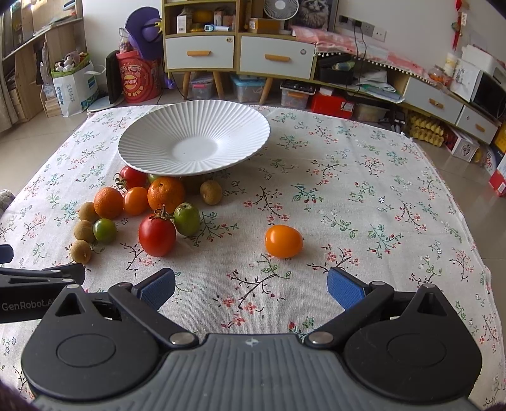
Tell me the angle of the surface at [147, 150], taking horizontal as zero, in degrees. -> 26°.
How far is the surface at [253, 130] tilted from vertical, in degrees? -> 60°.
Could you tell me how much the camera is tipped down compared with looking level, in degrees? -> 48°.
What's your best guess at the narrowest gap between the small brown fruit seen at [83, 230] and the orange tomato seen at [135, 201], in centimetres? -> 4.2 cm.
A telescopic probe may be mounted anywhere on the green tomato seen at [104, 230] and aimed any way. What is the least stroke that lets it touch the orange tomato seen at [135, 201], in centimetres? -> 2.2 cm.
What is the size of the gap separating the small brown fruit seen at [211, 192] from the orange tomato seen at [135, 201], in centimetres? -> 6.1 cm.
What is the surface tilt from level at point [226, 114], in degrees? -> 26°.
